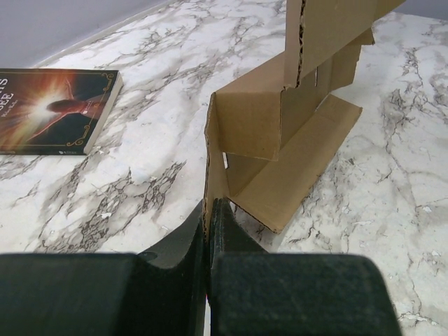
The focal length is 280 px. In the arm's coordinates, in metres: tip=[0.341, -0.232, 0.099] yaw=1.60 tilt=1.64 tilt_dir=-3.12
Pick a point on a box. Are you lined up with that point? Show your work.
Box: pixel (280, 126)
Where the gripper would land if it went straight down: (221, 272)
Offset right in the image ≈ 0.039 m
Offset up in the image ≈ 0.038 m
Image right, in the arm's axes = (cos(yaw), sin(yaw)) = (cos(1.60), sin(1.60)) = (-0.029, 1.000)
Image up, in the arm's axes = (-sin(yaw), cos(yaw)) = (-1.000, -0.029)
Move = offset right × image right + offset up × image up = 0.039 × (-0.029, 1.000) + 0.038 × (-1.000, -0.029) = (-0.039, 0.038) m
Target = tip + move = (0.341, -0.232) + (-0.039, 0.038) = (0.302, -0.194) m
Length of the move = √((-0.039)² + 0.038²) = 0.054 m
Lined up (within 0.02 m)? 0.054 ≥ 0.02, so no
